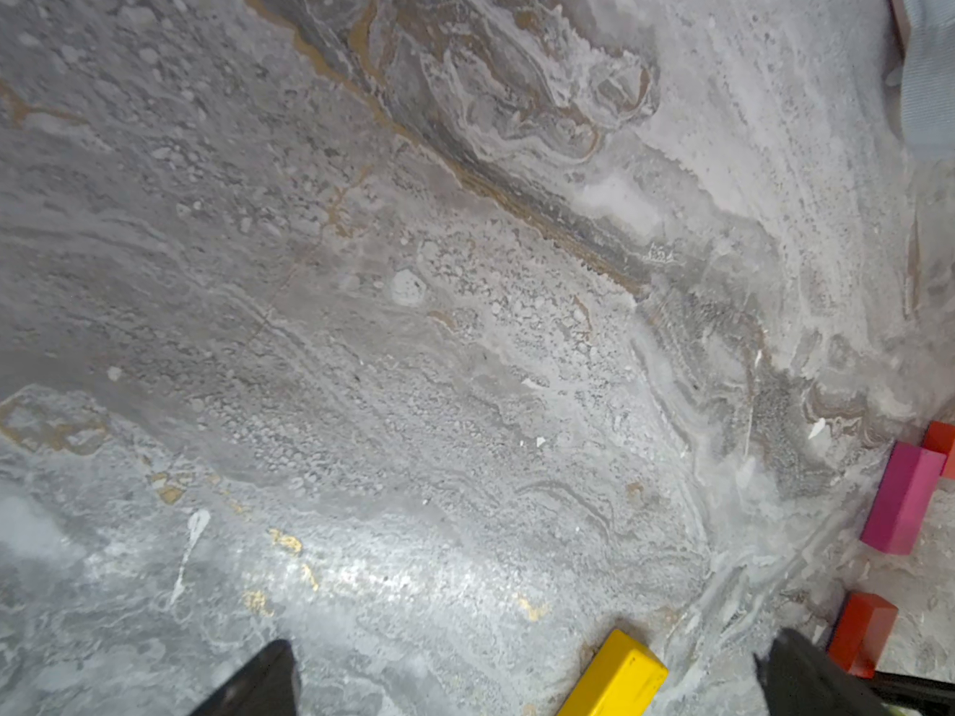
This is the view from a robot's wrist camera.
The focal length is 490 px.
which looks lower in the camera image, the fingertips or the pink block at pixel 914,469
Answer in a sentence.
In the camera image, the fingertips appear lower than the pink block at pixel 914,469.
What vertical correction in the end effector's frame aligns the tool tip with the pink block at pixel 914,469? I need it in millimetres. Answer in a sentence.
The up/down move of the end effector in its own frame that lines it up with the pink block at pixel 914,469 is 77 mm down.
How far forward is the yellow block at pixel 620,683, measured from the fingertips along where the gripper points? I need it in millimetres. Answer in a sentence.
Moving straight along its axis, the tool tip reaches the level of the yellow block at pixel 620,683 after 67 mm.
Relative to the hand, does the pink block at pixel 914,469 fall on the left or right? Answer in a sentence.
Measured against the claw, the pink block at pixel 914,469 lies right.
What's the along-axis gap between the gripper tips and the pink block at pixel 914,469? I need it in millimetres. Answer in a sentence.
The remaining forward travel before the fingers are even with the pink block at pixel 914,469 is 159 mm.
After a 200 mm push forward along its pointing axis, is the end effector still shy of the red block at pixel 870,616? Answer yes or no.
no
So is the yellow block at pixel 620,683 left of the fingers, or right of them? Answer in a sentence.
Compared with the jaws, the yellow block at pixel 620,683 is off to the right.
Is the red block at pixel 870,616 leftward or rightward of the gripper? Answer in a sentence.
To reach the red block at pixel 870,616, the hand has to go right.
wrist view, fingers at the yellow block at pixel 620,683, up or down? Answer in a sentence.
In the gripper's camera frame, the direction toward the yellow block at pixel 620,683 is down.
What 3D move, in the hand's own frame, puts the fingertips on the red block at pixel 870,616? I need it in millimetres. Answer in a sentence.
Using the gripper's own axes, the move from the fingertips to the red block at pixel 870,616 is 197 mm right, 156 mm down and 132 mm forward.
